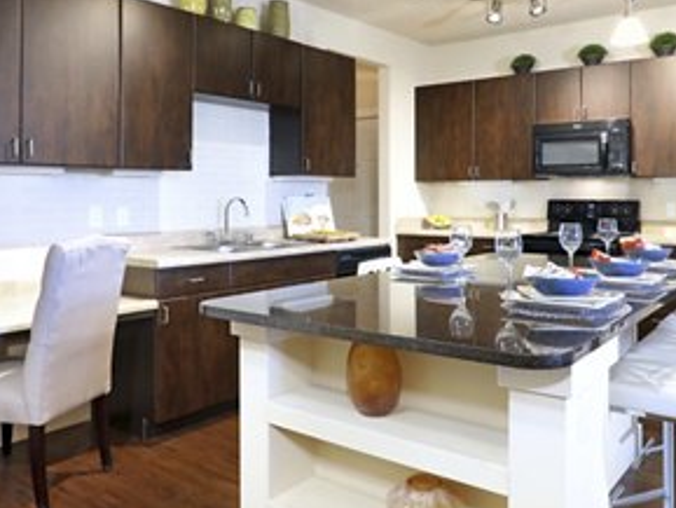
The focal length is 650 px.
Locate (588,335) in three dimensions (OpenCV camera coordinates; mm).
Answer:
(539, 171, 1401)

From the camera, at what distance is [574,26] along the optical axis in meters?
4.98

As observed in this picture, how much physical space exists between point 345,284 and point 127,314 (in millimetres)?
1226

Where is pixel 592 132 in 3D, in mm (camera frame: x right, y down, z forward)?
(1873, -901, 4646)

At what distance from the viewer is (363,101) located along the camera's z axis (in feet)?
21.8

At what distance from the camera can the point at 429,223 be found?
550 centimetres

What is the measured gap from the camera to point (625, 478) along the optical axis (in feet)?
8.89

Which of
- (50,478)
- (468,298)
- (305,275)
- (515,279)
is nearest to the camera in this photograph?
(468,298)

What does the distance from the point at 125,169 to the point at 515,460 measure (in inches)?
101

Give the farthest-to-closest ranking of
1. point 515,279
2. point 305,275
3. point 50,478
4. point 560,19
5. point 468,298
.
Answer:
point 560,19
point 305,275
point 50,478
point 515,279
point 468,298

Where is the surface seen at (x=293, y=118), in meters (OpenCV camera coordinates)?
(-0.29, -0.91, 4.26)

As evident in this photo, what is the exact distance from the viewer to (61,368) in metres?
2.52

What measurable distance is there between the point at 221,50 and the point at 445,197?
285 cm

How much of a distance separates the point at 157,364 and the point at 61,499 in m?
0.70

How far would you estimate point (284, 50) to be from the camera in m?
4.01

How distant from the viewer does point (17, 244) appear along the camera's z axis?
124 inches

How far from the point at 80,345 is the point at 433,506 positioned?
1.54m

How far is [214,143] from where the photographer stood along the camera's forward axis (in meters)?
4.07

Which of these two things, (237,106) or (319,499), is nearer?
(319,499)

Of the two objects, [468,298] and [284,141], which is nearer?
[468,298]

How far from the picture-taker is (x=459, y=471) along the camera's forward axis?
1.58 meters

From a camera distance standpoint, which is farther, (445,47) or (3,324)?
(445,47)

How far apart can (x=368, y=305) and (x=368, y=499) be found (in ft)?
1.95
